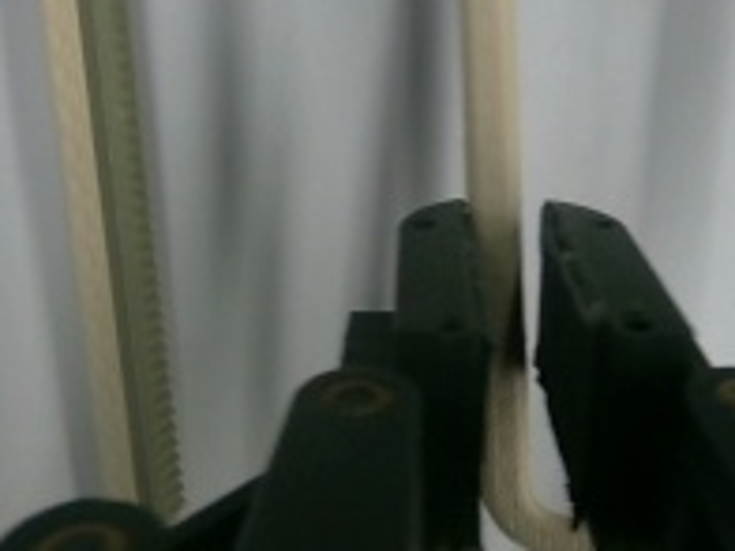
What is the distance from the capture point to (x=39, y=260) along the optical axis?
108mm

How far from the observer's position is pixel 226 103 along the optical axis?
0.13 meters

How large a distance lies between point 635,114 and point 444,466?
110mm

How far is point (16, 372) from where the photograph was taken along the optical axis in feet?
0.36

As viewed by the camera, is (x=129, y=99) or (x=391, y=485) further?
(x=129, y=99)

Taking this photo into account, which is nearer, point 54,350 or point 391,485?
point 391,485

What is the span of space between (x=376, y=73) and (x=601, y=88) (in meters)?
0.05

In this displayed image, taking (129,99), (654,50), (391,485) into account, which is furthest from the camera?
(654,50)

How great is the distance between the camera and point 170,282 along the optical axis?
0.12m

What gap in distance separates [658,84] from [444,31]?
0.05m

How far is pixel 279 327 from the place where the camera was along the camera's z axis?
5.40 inches

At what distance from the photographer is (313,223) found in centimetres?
13.9

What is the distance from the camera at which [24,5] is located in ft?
0.33

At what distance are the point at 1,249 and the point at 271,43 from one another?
0.167ft

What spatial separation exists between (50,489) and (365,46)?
0.271ft

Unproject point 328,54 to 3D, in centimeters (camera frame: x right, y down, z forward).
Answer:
(-0.6, -3.7, 13.5)

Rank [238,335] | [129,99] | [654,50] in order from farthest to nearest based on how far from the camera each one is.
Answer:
[654,50] → [238,335] → [129,99]

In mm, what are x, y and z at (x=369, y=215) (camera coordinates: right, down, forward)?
(1, -11, 141)

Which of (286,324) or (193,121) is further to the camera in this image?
(286,324)

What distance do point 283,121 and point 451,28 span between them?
35mm

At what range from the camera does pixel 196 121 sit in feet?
0.39

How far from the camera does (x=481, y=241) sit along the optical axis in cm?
8.8

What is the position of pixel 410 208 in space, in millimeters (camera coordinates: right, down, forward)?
(8, -12, 140)
